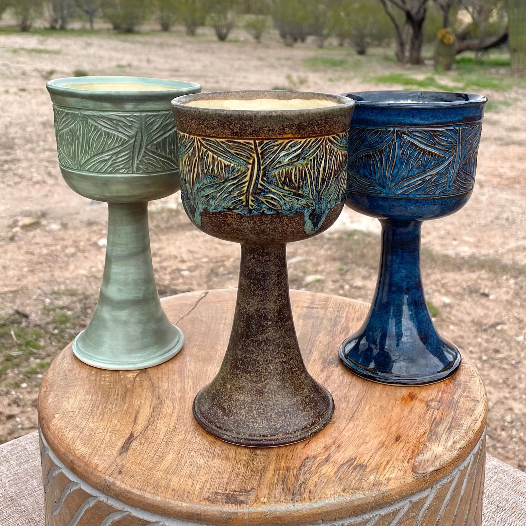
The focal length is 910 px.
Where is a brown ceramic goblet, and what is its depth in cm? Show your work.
Pixel: (264, 212)
Opposite edges: (261, 93), (264, 446)
Span in pixels = √((264 − 261)² + (446 − 93)²) = 353 px
Real span ≈ 18.8 cm
Depth = focal length × real span / span in pixels = 910 × 18.8 / 353 = 48.5 cm
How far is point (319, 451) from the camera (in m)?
0.520
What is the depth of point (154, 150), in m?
0.548
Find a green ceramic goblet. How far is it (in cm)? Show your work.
Pixel: (127, 180)
Opposite edges: (114, 77), (131, 367)
Span in pixels = √((131 − 114)² + (367 − 77)²) = 290 px
Real span ≈ 18.1 cm
Depth = focal length × real span / span in pixels = 910 × 18.1 / 290 = 56.8 cm
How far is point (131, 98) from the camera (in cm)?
53.0
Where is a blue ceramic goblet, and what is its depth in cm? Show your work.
Pixel: (403, 196)
Opposite edges: (394, 383), (417, 93)
Span in pixels = √((417 − 394)² + (383 − 93)²) = 291 px
Real span ≈ 17.4 cm
Depth = focal length × real span / span in pixels = 910 × 17.4 / 291 = 54.4 cm
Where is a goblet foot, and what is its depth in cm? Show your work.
Pixel: (263, 365)
Opposite edges: (263, 245), (263, 445)
Span in pixels = 445 − 245 = 200 px
Real span ≈ 11.7 cm
Depth = focal length × real span / span in pixels = 910 × 11.7 / 200 = 53.2 cm
